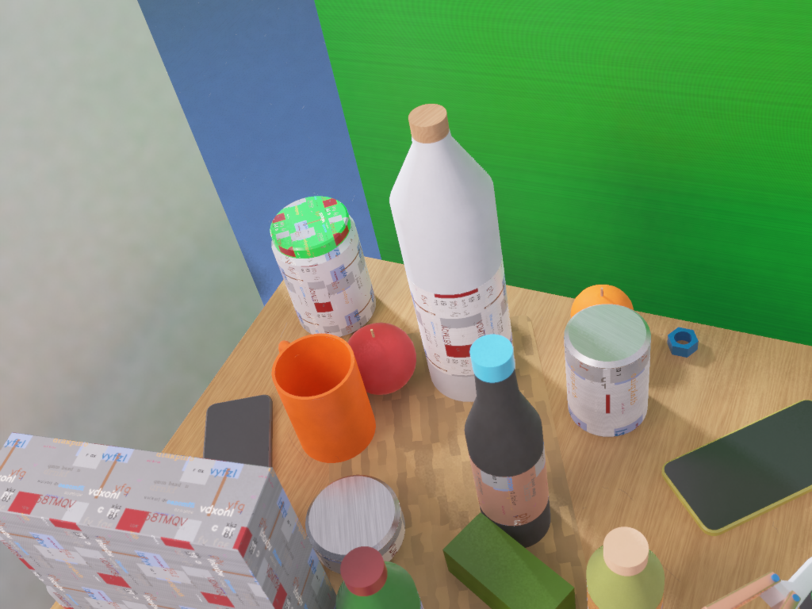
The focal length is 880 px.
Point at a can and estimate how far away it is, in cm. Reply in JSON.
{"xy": [354, 519], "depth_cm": 76.7}
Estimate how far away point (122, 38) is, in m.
0.908
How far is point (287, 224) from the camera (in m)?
0.900
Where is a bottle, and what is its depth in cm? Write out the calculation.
Position in the image: (507, 446)
Edges: (467, 445), (542, 437)
Size in the image = sqrt((542 - 467)**2 + (445 - 437)**2) = 75 px
Actual size ~ 5.7 cm
Depth = focal length * actual size / size in the image = 880 * 5.7 / 75 = 66.9 cm
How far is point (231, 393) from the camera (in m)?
0.938
